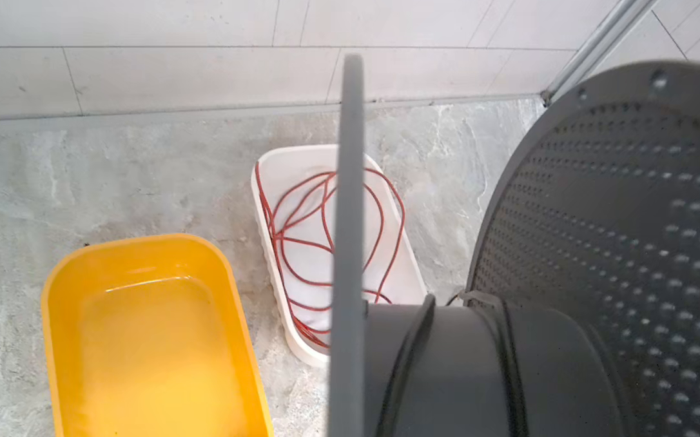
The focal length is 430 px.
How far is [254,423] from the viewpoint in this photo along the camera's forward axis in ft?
1.25

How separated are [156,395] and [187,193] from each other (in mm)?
226

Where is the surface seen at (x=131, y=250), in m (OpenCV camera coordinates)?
(-0.212, 0.031, 0.407)

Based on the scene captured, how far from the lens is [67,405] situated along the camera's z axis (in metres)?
0.33

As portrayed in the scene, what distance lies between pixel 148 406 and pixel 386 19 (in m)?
0.53

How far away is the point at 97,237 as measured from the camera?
1.507 ft

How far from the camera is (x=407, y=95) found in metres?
0.76

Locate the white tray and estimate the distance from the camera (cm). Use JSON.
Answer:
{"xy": [311, 351], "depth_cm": 40.2}

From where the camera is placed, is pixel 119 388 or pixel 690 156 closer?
pixel 690 156

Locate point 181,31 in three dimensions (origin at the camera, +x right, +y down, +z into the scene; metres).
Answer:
(-0.195, -0.193, 0.528)

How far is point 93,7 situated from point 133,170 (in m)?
0.15

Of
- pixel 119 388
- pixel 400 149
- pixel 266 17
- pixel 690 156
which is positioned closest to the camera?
pixel 690 156

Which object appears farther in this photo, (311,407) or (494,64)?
(494,64)

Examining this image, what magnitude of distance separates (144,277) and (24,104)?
257 mm

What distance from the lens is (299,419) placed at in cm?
42.5

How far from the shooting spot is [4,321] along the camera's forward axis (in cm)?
38.9

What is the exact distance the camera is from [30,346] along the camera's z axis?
38.4 centimetres

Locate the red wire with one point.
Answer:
[312, 236]

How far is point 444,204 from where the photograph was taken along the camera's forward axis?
0.64 meters
